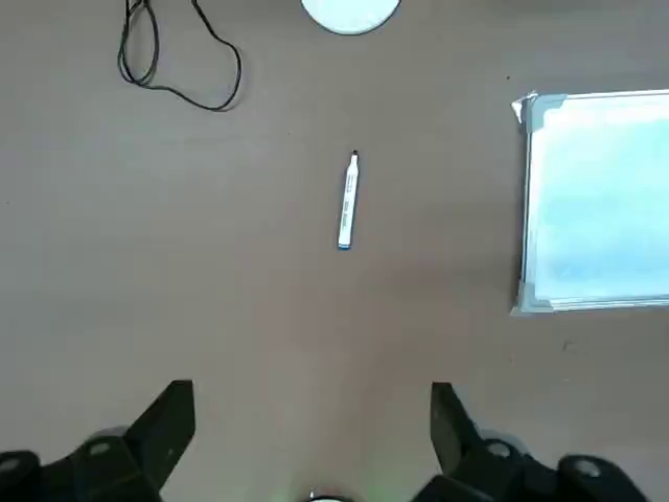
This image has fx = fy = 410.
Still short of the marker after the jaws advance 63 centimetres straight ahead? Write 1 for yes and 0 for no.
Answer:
0
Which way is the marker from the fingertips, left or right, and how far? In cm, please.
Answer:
right: 2.2 centimetres
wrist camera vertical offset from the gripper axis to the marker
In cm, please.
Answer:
up: 11.4 centimetres
